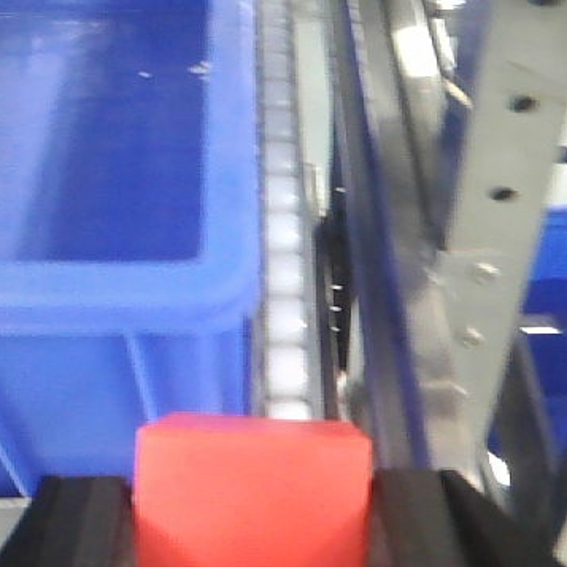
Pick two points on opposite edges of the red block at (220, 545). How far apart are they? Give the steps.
Real size ≈ 3.2 cm
Edge pixels: (136, 543), (365, 551)
Size in the image = sqrt((365 - 136)^2 + (551 - 543)^2) = 229 px
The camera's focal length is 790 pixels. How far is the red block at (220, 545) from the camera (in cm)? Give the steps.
Distance = focal length * real size / size in the image = 790 * 3.2 / 229 = 11.0 cm
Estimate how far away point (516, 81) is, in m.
0.36
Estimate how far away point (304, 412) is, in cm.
43.7
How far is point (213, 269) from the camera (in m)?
0.26
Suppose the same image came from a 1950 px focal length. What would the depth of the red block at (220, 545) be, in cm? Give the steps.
Distance = focal length * real size / size in the image = 1950 * 3.2 / 229 = 27.2 cm
